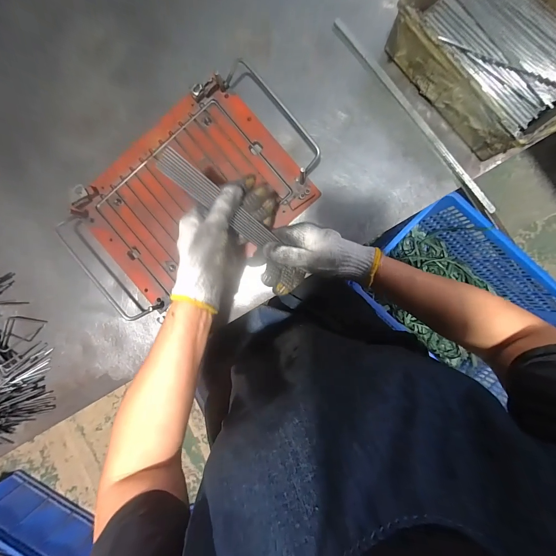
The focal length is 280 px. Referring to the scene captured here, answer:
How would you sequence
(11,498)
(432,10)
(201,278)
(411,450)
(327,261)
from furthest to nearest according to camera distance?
1. (11,498)
2. (432,10)
3. (327,261)
4. (201,278)
5. (411,450)

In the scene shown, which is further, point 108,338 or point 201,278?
point 108,338

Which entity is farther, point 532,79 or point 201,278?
point 532,79

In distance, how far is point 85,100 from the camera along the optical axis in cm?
43.1

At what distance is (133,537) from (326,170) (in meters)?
0.46

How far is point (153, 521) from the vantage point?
9.32 inches

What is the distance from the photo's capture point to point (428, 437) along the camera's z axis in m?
0.20

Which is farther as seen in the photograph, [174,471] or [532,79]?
[532,79]

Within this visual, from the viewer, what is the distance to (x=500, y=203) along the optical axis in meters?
1.06

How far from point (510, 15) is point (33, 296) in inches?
31.03

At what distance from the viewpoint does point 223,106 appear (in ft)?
1.34

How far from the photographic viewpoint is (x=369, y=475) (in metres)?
0.18

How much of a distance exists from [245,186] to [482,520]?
331mm

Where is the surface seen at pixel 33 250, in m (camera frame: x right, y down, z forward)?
(-0.394, -0.044, 0.444)

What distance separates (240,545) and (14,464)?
1641mm

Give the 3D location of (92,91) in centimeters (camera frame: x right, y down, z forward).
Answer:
(-29.1, -29.2, 43.2)

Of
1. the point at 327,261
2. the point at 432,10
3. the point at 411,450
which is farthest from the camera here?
the point at 432,10

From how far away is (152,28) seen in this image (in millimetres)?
426

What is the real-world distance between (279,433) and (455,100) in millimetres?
458

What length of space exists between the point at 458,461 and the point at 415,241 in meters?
0.98

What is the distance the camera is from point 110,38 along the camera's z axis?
16.83 inches

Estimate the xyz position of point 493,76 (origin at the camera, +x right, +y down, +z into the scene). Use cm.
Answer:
(28.7, -26.9, 36.8)

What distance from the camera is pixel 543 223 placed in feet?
3.44
